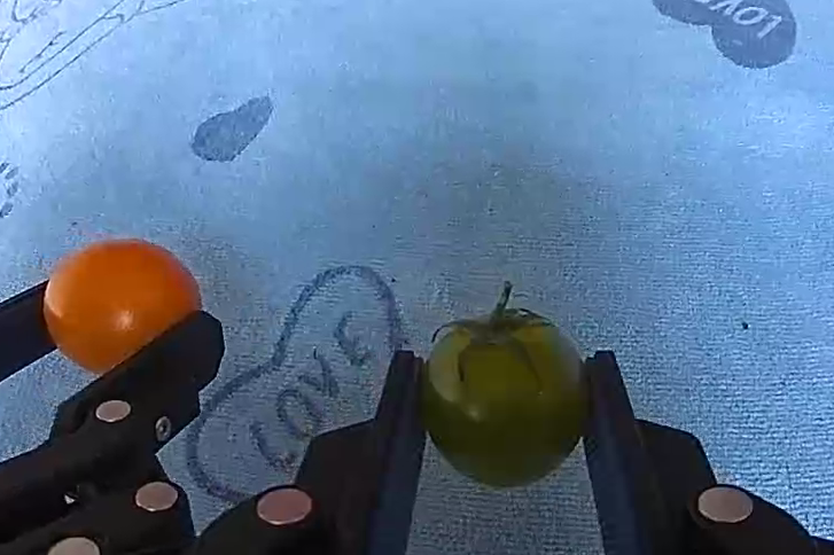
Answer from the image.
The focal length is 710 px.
What does the green fruit measure across, in centimeters?
Answer: About 2.8 cm
distance camera the green fruit
(Unit: centimeters)
Answer: About 10.6 cm
